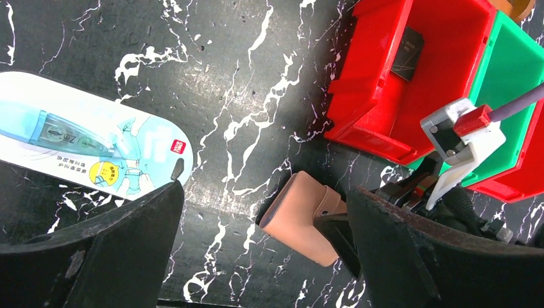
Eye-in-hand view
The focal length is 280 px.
**Would moving the gripper 100 millimeters in its pointing direction leave it still before the blister pack at (84, 147)? Answer yes or no.**
No.

**Tell me the sideways offset of the blister pack at (84, 147) relative to the end effector.**
Should be 145 millimeters to the left.

